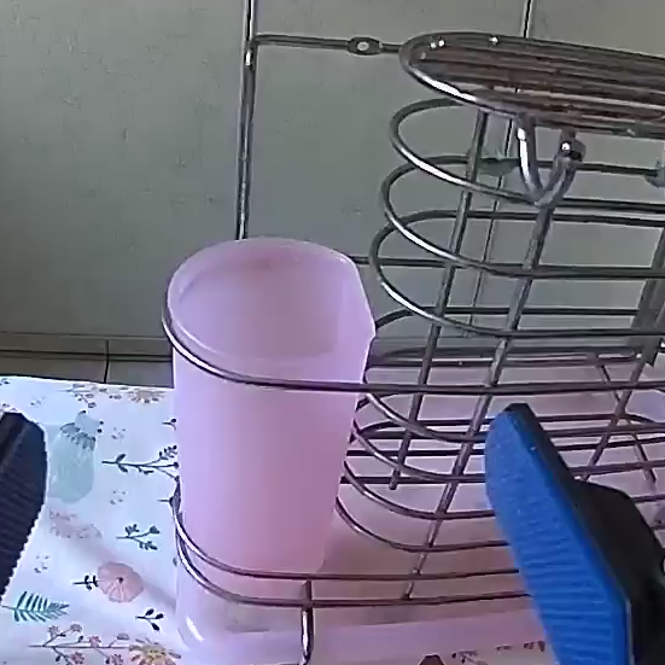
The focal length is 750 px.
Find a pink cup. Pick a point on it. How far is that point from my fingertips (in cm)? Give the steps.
Where the fingertips would meet: at (262, 420), depth ≈ 13.1 cm
Pink cup: at (260, 307), depth ≈ 21.8 cm
Forward = object depth − fingertip depth = 21.8 − 13.1 = 8.7 cm
Right of the fingertips ≈ -0.1 cm
Down from the fingertips ≈ -1.1 cm
Total distance = √(forward² + right² + down²) = √(8.7² + (-0.1)² + (-1.1)²) = 8.8 cm
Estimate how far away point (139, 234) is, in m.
1.082
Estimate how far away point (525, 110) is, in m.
0.153
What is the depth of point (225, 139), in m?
1.028
